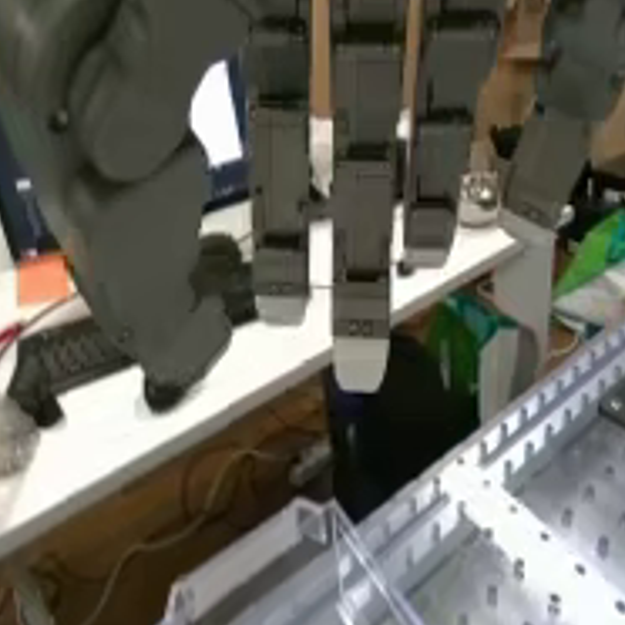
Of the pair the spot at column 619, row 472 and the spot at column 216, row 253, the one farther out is the spot at column 216, row 253.
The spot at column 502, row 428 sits 38.0cm from the camera.
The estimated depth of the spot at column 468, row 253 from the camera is 78.6cm.
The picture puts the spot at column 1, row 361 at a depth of 76.8cm.
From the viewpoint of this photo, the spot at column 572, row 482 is 32.6cm away.
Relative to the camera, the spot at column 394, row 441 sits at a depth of 103.0cm.
